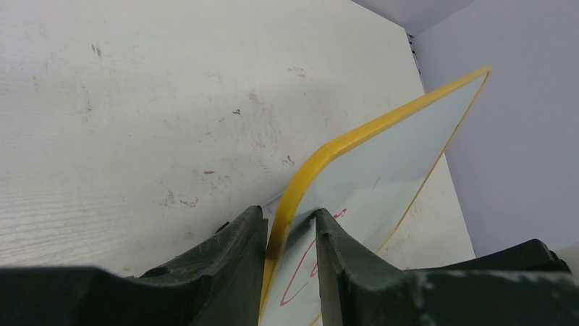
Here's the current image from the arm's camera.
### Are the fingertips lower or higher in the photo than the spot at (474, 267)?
Higher.

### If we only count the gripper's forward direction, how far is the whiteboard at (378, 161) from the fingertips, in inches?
1.8 inches.

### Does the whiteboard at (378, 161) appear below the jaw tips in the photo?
No.

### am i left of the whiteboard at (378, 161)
yes

